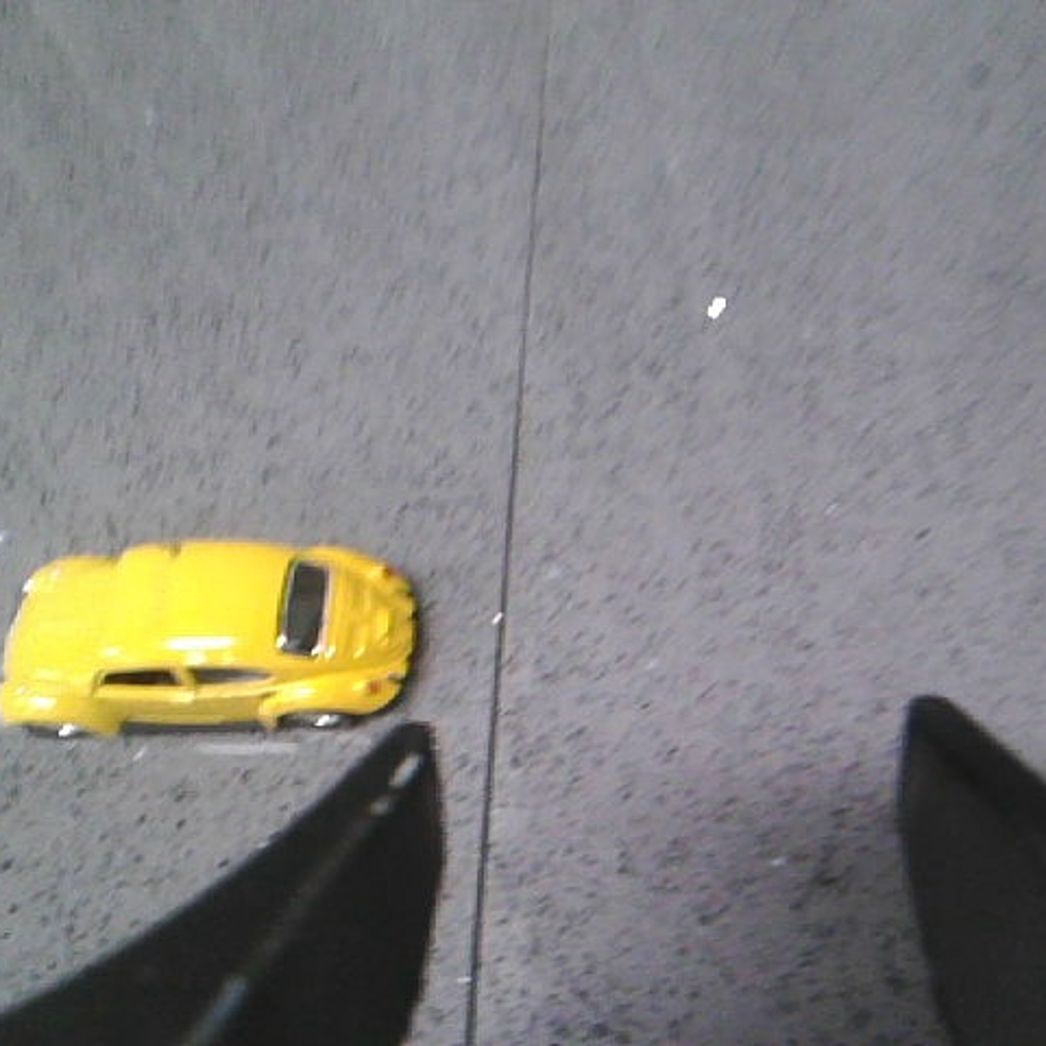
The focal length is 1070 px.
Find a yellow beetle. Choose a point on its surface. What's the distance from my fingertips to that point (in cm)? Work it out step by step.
Where the fingertips would meet: pixel (687, 792), depth ≈ 11.7 cm
Yellow beetle: pixel (190, 633), depth ≈ 26.4 cm
Ahead = object depth - fingertip depth = 26.4 - 11.7 = 14.7 cm
Right of the fingertips ≈ -11.8 cm
Down from the fingertips ≈ 0.1 cm
Straight-line distance = √(ahead² + right² + down²) = √(14.7² + (-11.8)² + 0.1²) = 18.9 cm
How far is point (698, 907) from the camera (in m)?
0.260
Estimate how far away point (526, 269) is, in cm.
37.0
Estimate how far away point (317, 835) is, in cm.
8.8
